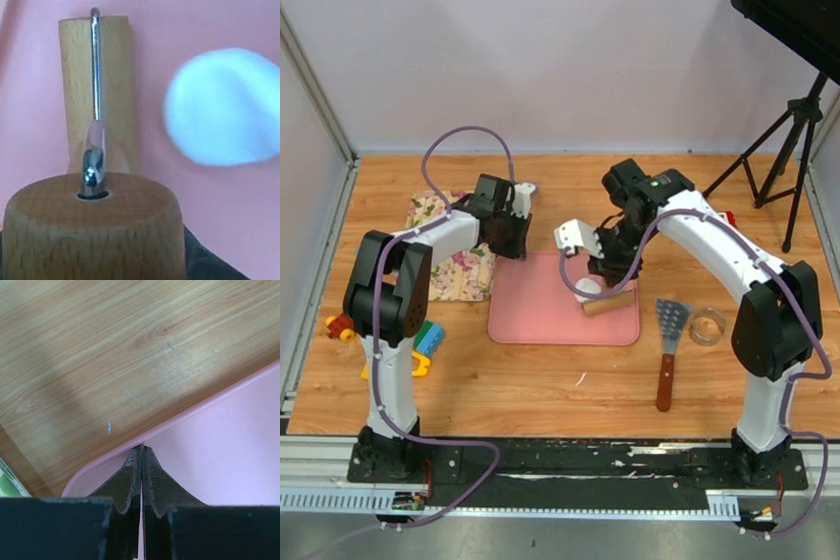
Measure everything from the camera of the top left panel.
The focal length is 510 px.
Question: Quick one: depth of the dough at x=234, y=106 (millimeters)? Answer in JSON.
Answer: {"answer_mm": 242}

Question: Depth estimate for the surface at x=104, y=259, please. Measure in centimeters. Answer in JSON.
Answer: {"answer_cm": 7.8}

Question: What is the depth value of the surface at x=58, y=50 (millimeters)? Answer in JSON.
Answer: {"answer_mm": 245}

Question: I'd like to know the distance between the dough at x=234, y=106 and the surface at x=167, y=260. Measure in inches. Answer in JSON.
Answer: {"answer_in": 6.6}

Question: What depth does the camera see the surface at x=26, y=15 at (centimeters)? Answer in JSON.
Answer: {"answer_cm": 23.9}

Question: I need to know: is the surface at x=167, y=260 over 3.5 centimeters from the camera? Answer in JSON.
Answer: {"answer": true}

